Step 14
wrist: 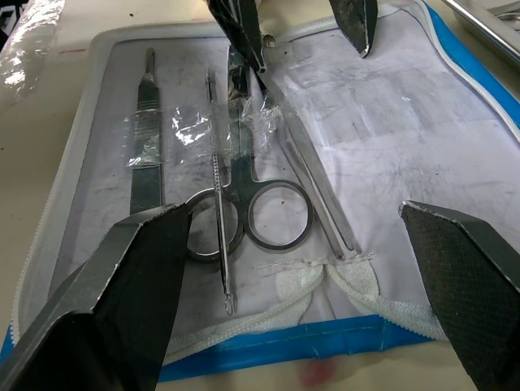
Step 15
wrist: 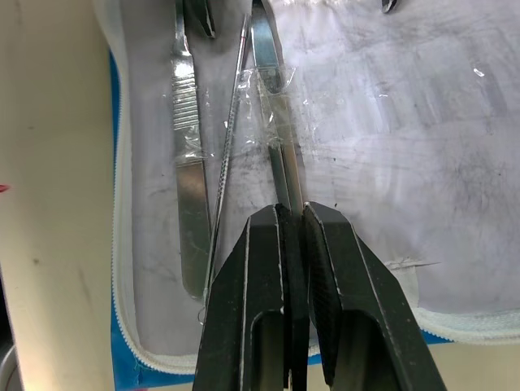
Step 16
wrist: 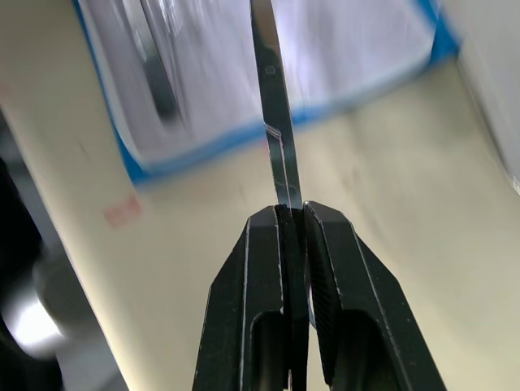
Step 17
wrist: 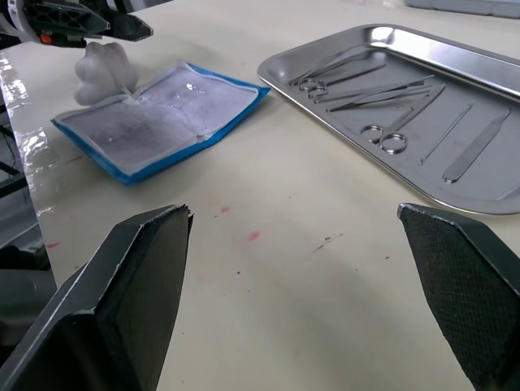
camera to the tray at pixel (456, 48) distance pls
From the viewpoint of this photo, the tray at pixel (456, 48) is 340 mm away.
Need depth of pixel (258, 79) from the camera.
The distance from the camera to pixel (258, 79) is 395 mm.
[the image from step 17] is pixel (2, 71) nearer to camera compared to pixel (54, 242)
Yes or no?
no
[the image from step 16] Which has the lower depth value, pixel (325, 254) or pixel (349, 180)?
Looking at pixel (325, 254) and pixel (349, 180), what sits nearer the lens is pixel (325, 254).
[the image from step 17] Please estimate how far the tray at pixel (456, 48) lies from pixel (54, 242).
The 3D distance between the tray at pixel (456, 48) and pixel (54, 242) comes to 426 mm.
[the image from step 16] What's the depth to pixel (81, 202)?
Pixel (81, 202) is at a depth of 179 mm.
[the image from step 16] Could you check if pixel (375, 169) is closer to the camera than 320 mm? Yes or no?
yes
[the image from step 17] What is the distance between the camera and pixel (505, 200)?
In camera coordinates, pixel (505, 200) has a depth of 203 mm.
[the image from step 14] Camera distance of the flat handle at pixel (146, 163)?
From the lens, the flat handle at pixel (146, 163) is about 118 mm away.
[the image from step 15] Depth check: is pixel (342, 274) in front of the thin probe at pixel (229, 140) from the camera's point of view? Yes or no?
yes
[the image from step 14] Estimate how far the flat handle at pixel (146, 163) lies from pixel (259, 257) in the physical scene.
The segment joining pixel (259, 257) and the flat handle at pixel (146, 163) has a length of 56 mm.
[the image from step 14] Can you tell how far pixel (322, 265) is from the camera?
In camera coordinates, pixel (322, 265) has a depth of 92 mm.
